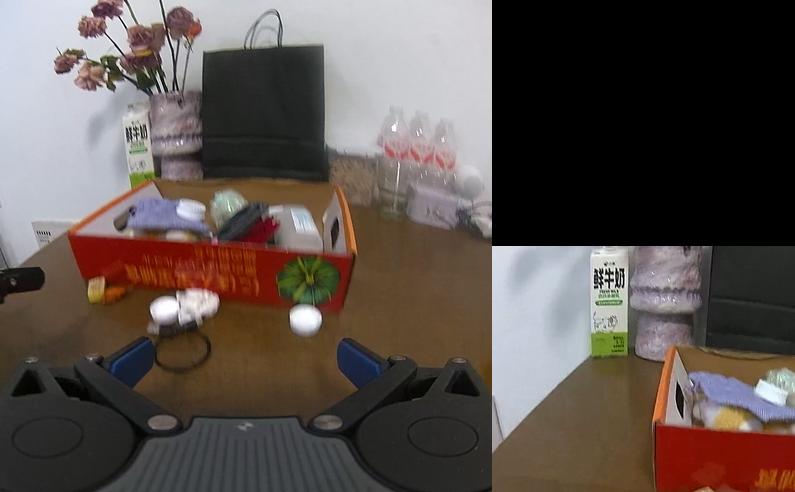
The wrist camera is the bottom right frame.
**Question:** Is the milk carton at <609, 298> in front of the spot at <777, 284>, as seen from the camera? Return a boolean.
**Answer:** false

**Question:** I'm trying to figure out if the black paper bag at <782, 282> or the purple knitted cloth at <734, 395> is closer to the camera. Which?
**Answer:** The purple knitted cloth is closer to the camera.

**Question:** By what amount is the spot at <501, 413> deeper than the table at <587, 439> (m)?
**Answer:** That's about 0.534 m.

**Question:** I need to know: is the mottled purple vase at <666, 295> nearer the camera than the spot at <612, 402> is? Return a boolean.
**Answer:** false

